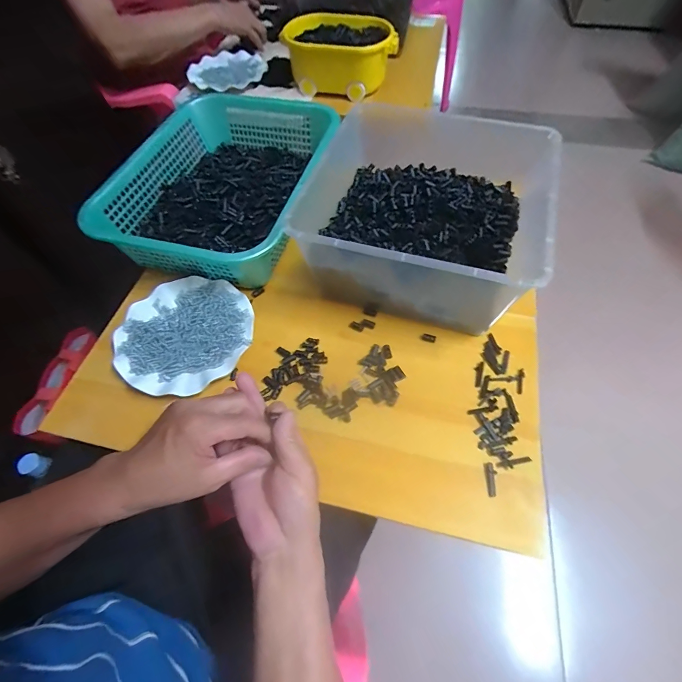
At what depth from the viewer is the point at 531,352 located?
48.5 centimetres

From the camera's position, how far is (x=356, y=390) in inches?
18.28

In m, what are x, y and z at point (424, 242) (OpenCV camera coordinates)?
(0.124, -0.146, 0.546)

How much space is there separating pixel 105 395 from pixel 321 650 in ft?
1.29

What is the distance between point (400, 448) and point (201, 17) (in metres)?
0.97

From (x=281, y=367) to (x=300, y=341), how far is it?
46 millimetres

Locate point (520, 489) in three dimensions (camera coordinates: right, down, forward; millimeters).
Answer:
(193, 160, 396)

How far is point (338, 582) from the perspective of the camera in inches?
18.13

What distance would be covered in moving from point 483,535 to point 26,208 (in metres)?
0.95

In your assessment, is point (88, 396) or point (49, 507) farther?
point (88, 396)

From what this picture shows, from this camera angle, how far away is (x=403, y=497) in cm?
40.2

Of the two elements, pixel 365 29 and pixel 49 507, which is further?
pixel 365 29

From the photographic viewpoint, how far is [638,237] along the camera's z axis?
1.28 meters

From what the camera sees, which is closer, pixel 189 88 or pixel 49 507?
pixel 49 507

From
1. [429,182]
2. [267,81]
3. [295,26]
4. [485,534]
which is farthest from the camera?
[267,81]

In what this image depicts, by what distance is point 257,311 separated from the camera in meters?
0.55

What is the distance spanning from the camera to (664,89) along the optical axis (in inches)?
63.07

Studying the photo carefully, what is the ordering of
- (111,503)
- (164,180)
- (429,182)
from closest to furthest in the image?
(111,503) → (429,182) → (164,180)

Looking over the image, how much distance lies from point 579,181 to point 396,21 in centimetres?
111.2

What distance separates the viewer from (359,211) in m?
0.56

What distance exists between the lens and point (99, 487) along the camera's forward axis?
0.30m

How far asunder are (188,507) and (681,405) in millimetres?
1468

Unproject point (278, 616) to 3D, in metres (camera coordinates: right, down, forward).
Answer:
(-0.050, 0.221, 0.295)
